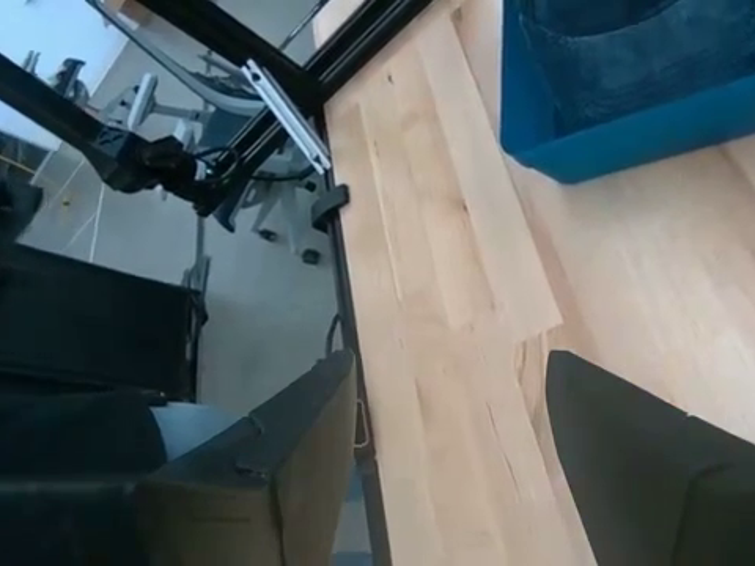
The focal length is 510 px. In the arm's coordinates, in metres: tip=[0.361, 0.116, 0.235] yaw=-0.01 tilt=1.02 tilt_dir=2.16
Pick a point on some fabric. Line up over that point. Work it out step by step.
Fabric: pixel (629, 54)
Where the gripper would land: (731, 459)
Error right in the image ≈ 0.011 m, ignoring height (the point only appears left of the landing spot because of the viewpoint)
Error up in the image ≈ 0.242 m
Image right, in the arm's axes = (cos(yaw), sin(yaw)) = (cos(-0.01), sin(-0.01)) = (1.000, -0.010)
Image up, in the arm's axes = (-sin(yaw), cos(yaw)) = (0.010, 1.000)
Move = error right · image right + error up · image up = 0.011 · (1.000, -0.010) + 0.242 · (0.010, 1.000) = (0.013, 0.242) m
New position = tip + move = (0.361, 0.116) + (0.013, 0.242) = (0.374, 0.358) m
Length of the move = √(0.013² + 0.242²) = 0.242 m
Lined up before the move (within 0.02 m)? 0.242 ≥ 0.02, so no
